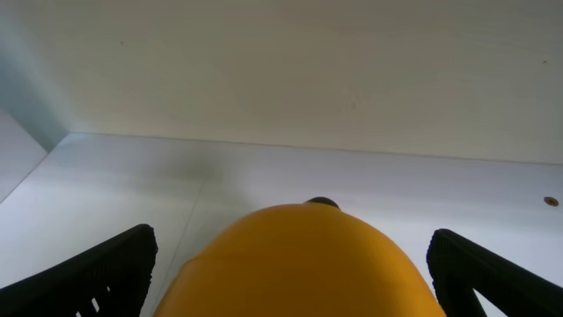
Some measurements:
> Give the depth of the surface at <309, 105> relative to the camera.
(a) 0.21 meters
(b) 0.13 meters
(a) 0.21 meters
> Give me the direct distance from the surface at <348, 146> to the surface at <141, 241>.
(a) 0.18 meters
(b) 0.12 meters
(a) 0.18 meters
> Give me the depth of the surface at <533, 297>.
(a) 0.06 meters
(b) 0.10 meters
(a) 0.06 meters
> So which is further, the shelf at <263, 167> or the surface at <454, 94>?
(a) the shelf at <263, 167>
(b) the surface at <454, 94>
(a) the shelf at <263, 167>
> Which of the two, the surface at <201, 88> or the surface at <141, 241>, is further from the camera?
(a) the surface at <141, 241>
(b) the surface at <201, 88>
(b) the surface at <201, 88>
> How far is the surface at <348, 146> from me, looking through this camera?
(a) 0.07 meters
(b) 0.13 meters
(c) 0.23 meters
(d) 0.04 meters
(c) 0.23 meters
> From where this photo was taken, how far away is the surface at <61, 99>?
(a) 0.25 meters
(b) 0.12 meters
(a) 0.25 meters
